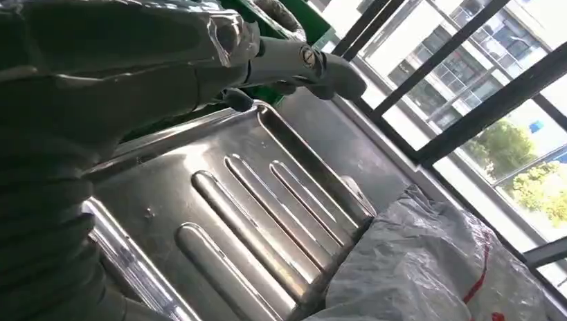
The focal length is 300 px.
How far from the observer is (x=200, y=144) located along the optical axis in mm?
282

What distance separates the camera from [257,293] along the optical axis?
21.6cm

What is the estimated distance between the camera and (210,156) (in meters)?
0.28

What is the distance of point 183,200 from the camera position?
231 millimetres
